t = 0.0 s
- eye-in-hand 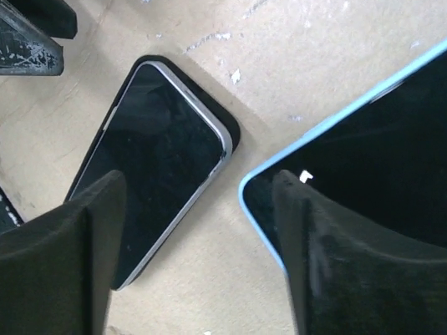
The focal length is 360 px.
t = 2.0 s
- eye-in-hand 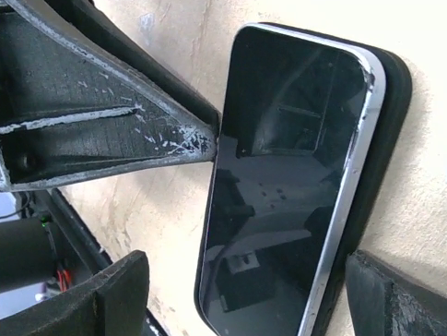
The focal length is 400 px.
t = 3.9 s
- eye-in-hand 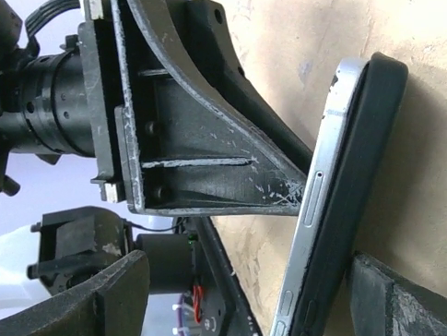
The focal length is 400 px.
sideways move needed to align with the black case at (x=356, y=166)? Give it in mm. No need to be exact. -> right: 35 mm
